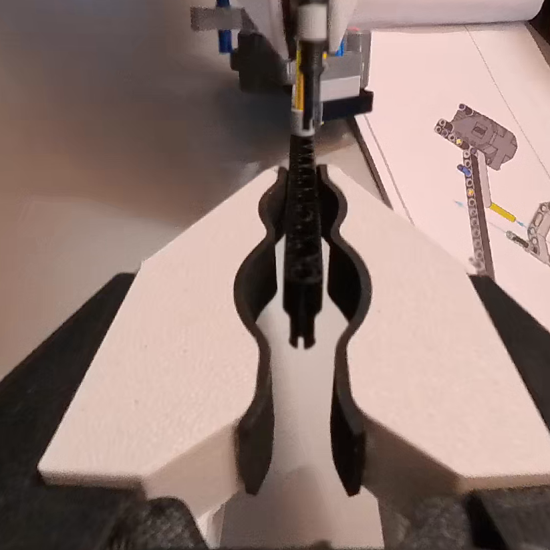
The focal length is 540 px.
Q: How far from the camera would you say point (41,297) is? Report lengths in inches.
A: 6.9 inches
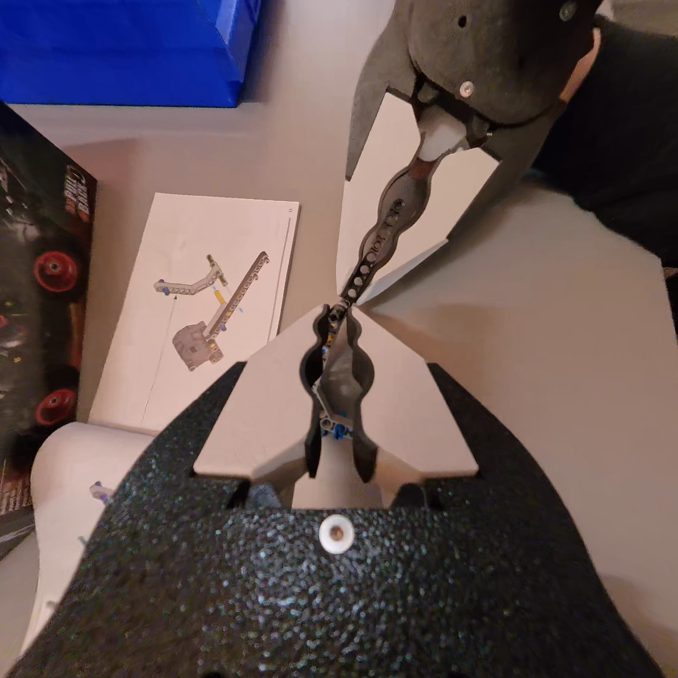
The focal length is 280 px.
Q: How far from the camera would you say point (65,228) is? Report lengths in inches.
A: 8.6 inches
